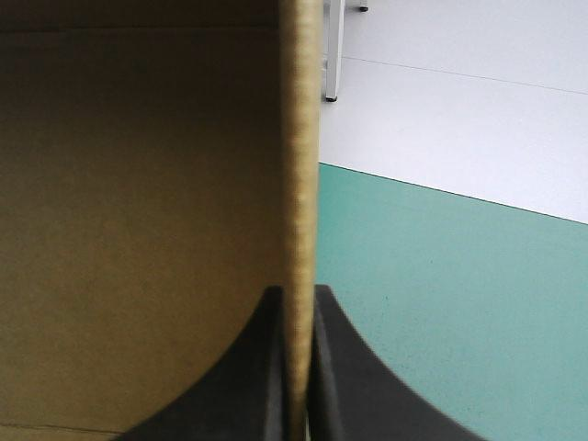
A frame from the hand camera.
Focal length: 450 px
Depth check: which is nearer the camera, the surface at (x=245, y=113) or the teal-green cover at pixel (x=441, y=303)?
the surface at (x=245, y=113)
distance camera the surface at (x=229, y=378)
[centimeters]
about 7.6 centimeters
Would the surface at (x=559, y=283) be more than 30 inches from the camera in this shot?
nope
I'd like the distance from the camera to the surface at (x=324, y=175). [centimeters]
about 73.2 centimeters
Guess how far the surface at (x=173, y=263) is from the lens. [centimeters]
about 19.2 centimeters
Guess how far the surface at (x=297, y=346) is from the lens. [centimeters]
about 9.2 centimeters
